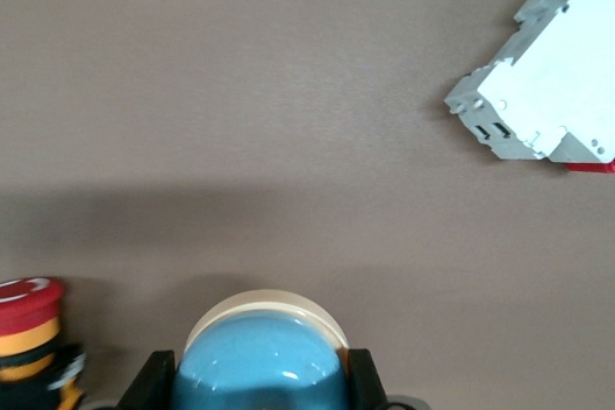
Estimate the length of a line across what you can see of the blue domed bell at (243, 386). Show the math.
True span ≈ 5.3 cm
Edge pixels: (173, 386), (349, 386)
Span in pixels = 349 - 173 = 176 px
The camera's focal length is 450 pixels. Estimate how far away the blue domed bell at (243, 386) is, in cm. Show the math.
Depth = focal length * true span / span in pixels = 450 * 5.3 / 176 = 13.6 cm
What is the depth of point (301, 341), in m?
0.133
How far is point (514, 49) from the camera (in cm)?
19.7
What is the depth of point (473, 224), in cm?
22.3
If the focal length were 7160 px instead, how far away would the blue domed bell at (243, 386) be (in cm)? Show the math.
Depth = focal length * true span / span in pixels = 7160 * 5.3 / 176 = 215.6 cm
